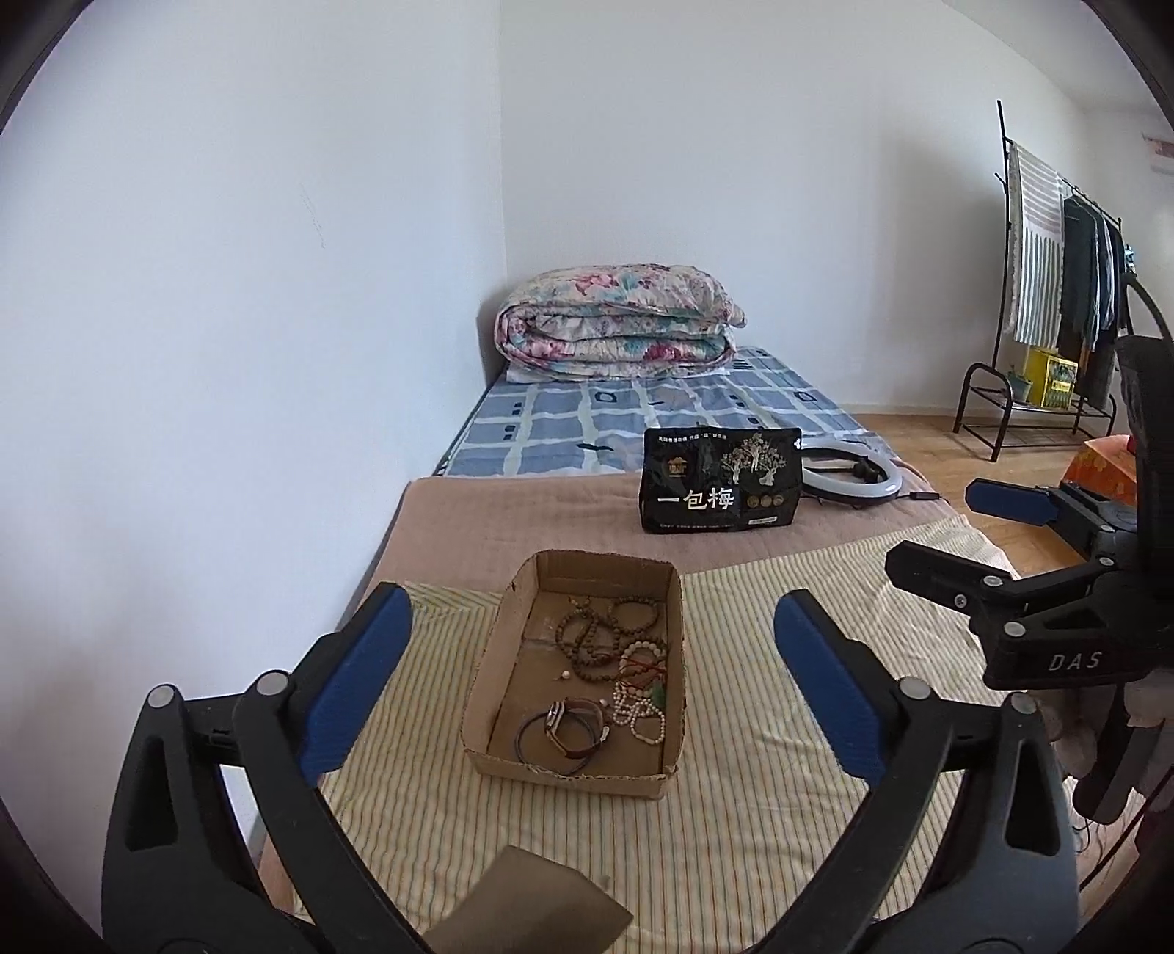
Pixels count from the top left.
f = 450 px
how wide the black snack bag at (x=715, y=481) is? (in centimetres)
15 centimetres wide.
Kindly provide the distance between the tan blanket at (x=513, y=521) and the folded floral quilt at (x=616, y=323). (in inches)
The distance is about 32 inches.
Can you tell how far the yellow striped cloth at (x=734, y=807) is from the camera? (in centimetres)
About 28 centimetres from the camera.
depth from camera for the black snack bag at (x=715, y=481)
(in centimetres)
Close to 62 centimetres.
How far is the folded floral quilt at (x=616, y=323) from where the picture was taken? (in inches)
That's 50 inches.
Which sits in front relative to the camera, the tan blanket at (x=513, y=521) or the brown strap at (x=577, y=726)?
That would be the brown strap.
